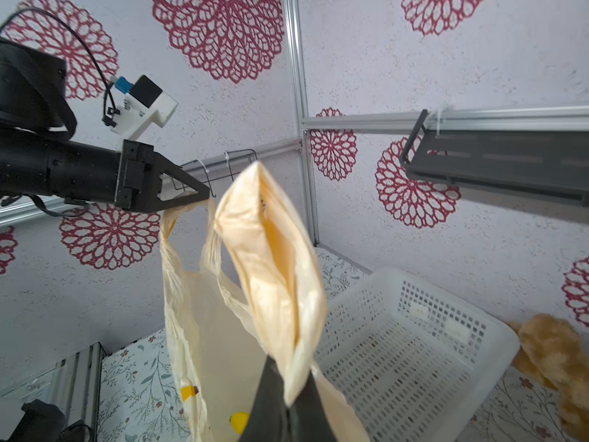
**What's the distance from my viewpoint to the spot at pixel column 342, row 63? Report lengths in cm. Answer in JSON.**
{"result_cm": 64.1}

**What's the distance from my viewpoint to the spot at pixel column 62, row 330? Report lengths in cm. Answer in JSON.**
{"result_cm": 60.5}

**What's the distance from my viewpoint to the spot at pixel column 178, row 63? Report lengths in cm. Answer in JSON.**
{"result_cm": 59.2}

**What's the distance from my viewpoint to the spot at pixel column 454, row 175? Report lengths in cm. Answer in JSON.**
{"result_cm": 42.2}

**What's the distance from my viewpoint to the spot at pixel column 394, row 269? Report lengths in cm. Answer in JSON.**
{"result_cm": 60.7}

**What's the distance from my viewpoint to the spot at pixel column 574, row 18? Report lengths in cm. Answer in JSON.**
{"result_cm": 33.5}

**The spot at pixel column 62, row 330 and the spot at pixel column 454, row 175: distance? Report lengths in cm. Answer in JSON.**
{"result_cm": 93.0}

